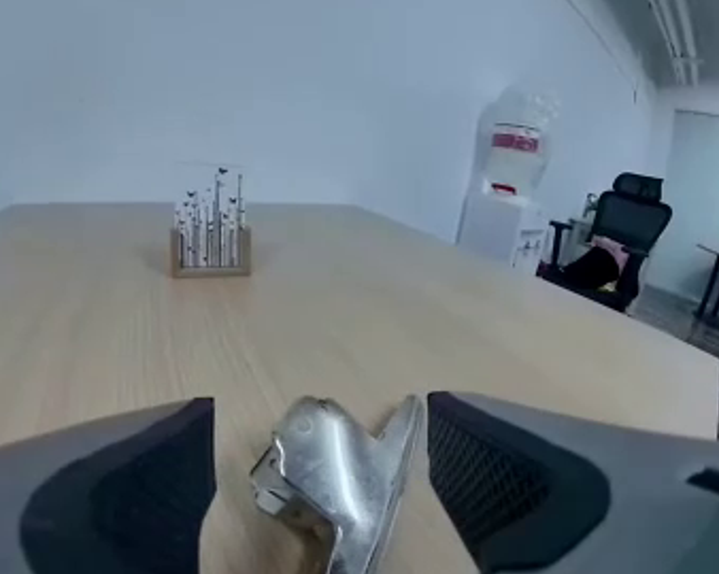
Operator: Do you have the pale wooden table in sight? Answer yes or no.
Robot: Yes.
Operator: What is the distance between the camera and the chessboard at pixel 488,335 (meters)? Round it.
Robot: Chessboard not found.
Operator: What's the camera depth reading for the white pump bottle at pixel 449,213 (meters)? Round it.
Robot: Not in view.
